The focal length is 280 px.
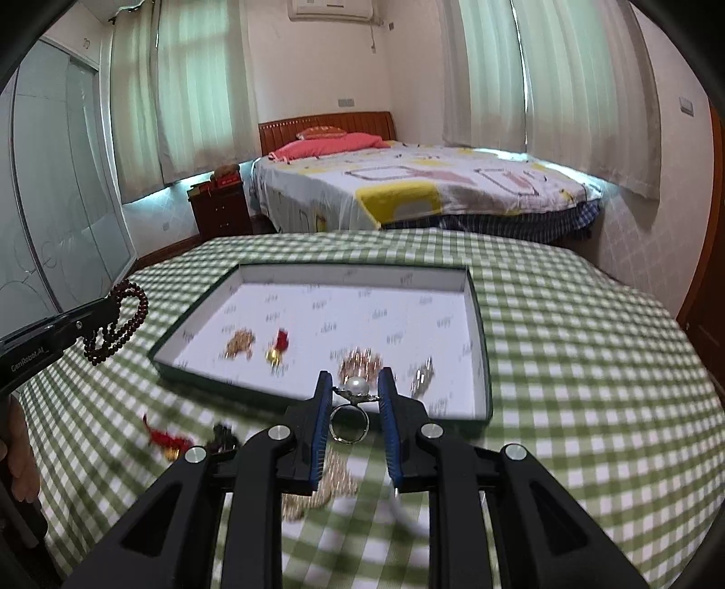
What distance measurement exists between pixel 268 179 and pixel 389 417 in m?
1.715

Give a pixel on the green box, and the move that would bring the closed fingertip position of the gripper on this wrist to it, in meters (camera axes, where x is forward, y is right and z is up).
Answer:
[276,378], offset (0.124, -0.075, -0.027)

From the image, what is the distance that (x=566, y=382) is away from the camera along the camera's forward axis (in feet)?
0.667

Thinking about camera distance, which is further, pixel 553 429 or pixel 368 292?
pixel 368 292

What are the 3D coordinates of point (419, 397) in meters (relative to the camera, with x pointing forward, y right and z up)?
(0.220, 0.055, -0.072)

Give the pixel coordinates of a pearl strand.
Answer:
(326, 490)

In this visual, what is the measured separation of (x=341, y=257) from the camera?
441mm

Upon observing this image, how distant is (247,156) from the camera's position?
2020mm

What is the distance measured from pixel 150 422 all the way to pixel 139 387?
0.064 meters

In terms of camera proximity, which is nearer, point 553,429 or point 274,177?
point 553,429

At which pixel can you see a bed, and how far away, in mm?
(408,186), 604 mm

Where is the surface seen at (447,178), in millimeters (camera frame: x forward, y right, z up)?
(713, 276, 389)

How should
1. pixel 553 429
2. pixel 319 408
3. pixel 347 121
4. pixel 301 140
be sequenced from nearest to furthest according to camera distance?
pixel 319 408 < pixel 553 429 < pixel 301 140 < pixel 347 121

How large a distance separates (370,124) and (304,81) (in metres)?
0.812

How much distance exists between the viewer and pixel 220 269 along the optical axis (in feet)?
1.559

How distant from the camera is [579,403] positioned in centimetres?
18.2

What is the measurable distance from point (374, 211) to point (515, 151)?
1485 millimetres

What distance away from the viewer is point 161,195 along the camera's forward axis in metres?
1.906

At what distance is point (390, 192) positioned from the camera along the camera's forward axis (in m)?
0.587

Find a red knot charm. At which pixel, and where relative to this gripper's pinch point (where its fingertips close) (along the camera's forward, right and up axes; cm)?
(279, 345), offset (15.1, -7.8, 0.2)

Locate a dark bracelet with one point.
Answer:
(224,437)

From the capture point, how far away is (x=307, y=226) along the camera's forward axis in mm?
927

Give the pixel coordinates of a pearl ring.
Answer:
(356, 399)
